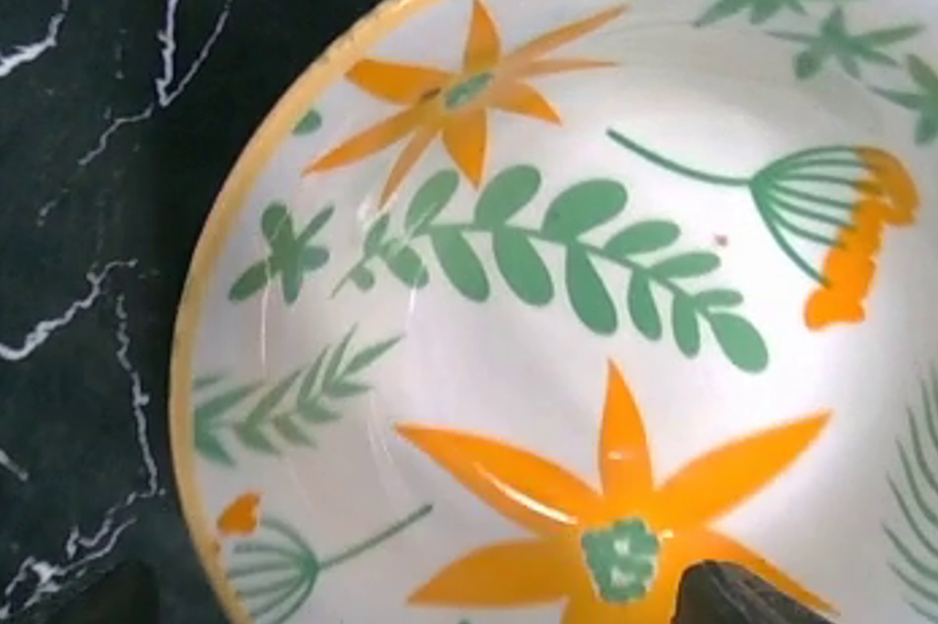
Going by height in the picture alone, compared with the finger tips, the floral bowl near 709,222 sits higher.
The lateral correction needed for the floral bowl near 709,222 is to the right.
